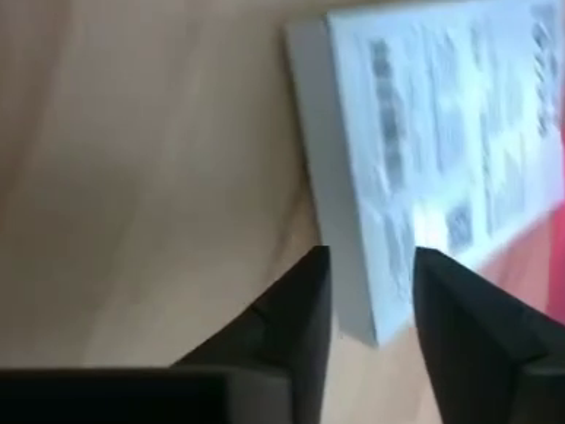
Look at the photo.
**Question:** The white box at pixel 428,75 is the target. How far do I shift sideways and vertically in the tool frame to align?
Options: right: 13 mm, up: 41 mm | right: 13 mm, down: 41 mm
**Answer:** right: 13 mm, up: 41 mm

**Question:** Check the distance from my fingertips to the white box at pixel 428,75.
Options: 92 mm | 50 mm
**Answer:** 50 mm

